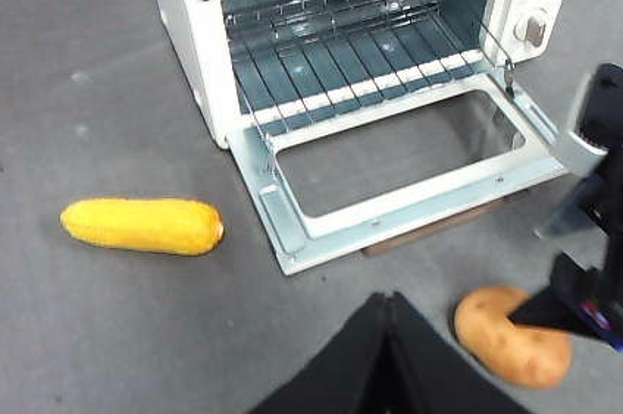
distance from fingertips to the potato at column 510, row 335? (Unit: meters)
Answer:
0.408 m
